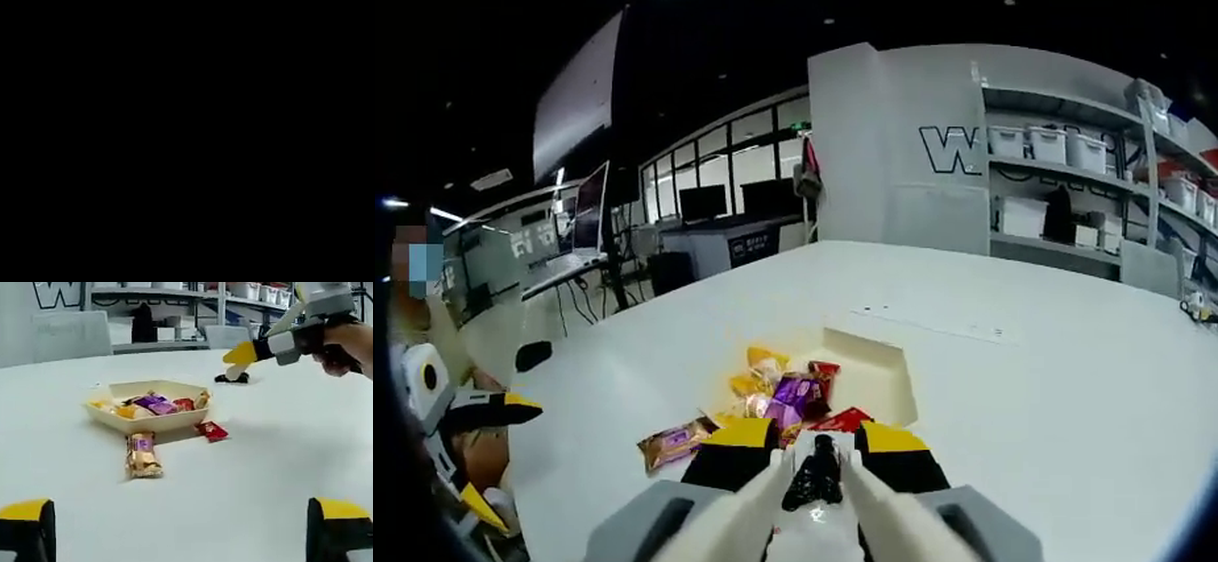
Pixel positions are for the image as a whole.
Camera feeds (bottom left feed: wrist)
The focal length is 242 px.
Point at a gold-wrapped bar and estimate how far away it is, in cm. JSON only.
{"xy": [143, 455], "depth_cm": 25.0}
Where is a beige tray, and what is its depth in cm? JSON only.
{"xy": [109, 420], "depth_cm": 33.1}
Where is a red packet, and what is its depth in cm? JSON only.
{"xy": [211, 430], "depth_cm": 32.9}
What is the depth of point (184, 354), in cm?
118.8
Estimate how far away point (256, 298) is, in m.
3.060
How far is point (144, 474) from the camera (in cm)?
23.4
